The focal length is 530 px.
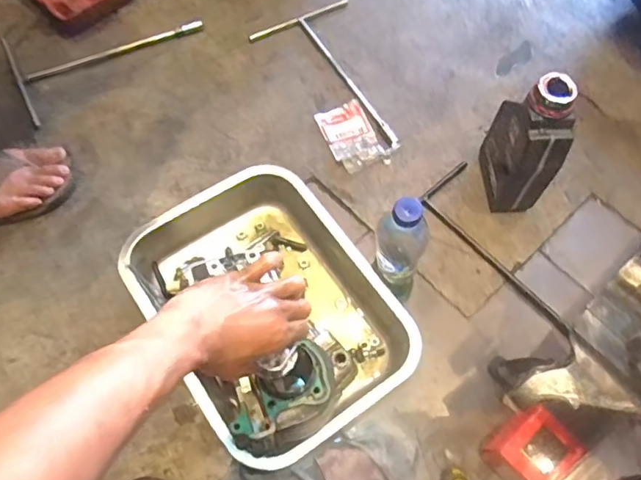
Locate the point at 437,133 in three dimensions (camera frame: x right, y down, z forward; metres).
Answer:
(0.199, -0.179, 0.908)

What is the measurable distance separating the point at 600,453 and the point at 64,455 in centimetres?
59.8

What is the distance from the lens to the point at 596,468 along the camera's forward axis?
0.592 m

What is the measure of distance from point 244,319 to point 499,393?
0.430 m

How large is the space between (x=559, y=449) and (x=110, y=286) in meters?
0.620

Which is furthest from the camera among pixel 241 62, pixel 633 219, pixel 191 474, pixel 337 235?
pixel 241 62

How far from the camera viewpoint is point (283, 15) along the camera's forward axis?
103.8cm

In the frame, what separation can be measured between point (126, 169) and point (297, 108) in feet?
0.965

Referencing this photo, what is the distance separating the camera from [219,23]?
1021 mm

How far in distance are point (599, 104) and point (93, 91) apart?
0.904 metres

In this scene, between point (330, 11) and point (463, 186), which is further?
point (330, 11)

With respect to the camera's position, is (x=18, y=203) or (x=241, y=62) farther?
(x=241, y=62)

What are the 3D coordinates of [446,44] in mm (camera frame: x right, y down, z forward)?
(240, -371, 1029)

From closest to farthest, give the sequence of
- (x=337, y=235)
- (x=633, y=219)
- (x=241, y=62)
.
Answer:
(x=337, y=235), (x=633, y=219), (x=241, y=62)

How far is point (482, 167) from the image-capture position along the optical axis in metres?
0.869

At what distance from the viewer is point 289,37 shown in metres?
1.013

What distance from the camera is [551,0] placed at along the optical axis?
3.652ft

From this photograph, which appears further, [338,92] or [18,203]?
[338,92]

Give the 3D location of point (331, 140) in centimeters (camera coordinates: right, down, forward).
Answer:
(1.9, -16.3, 89.2)

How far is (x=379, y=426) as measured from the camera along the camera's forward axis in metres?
0.684

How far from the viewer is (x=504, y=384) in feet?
2.326

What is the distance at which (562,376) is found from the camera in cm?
48.1

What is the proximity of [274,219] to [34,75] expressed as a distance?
1.629 feet
